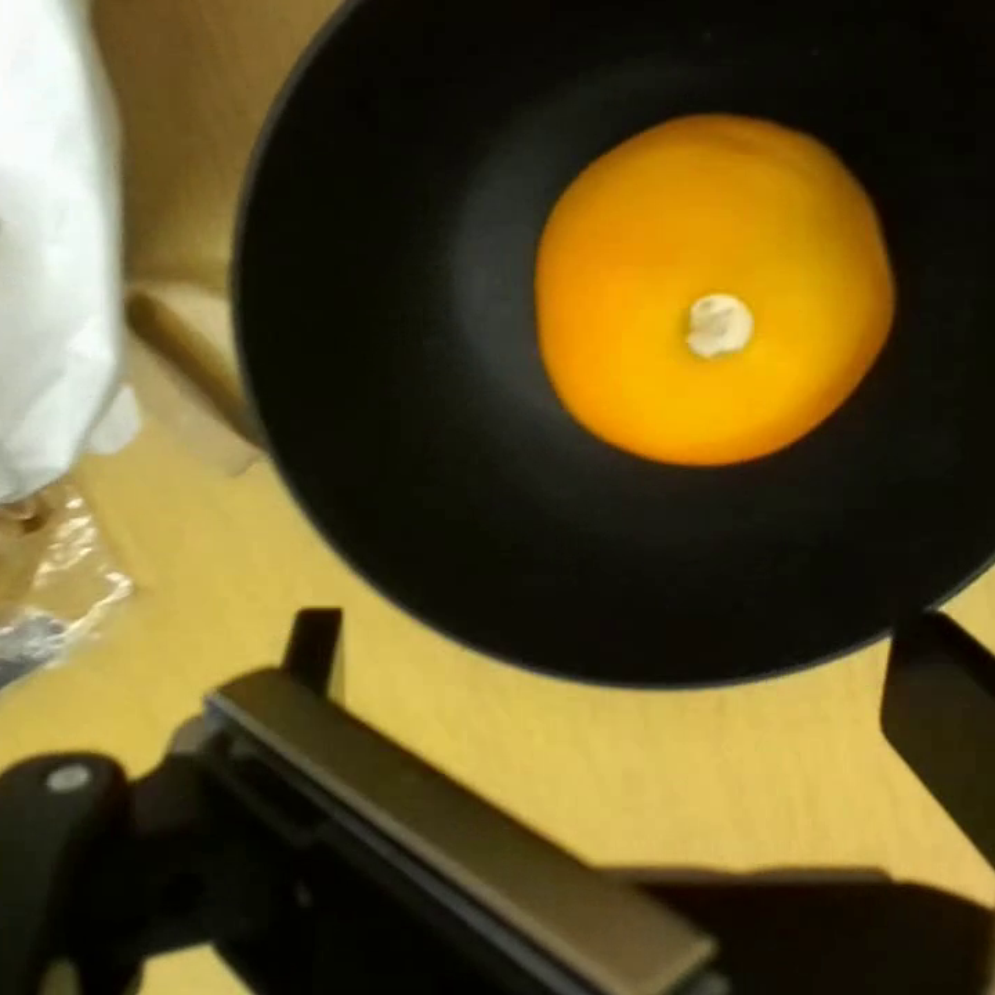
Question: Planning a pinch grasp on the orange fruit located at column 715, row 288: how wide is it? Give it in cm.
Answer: 7.3 centimetres

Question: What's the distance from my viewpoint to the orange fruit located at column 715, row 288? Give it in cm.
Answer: 20.1 centimetres

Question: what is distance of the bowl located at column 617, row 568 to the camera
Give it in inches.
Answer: 10.7 inches

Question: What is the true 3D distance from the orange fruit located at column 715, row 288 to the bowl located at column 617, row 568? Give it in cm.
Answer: 9.2 centimetres

